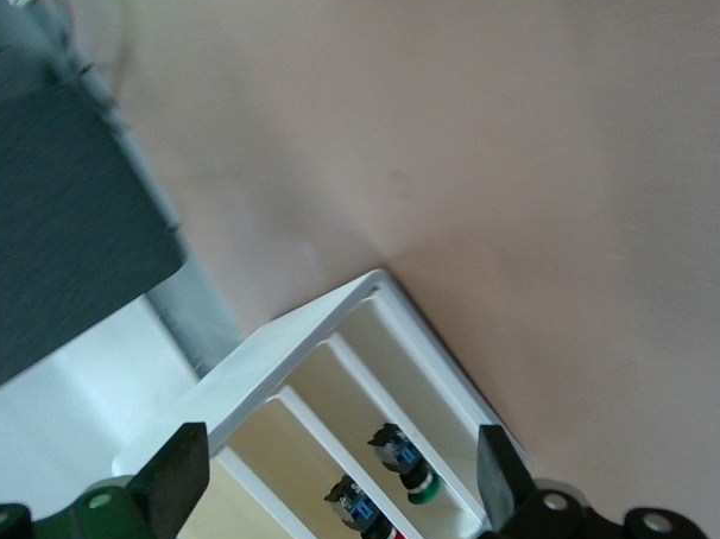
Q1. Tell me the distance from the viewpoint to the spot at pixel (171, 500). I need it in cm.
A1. 12.6 cm.

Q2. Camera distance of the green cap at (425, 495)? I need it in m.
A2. 0.444 m.

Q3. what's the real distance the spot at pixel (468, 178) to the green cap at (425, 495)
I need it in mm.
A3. 307 mm.

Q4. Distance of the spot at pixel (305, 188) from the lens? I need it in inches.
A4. 18.9 in.

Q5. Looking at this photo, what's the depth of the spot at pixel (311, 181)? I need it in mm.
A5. 467 mm.

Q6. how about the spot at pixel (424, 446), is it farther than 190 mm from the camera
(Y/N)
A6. Y.

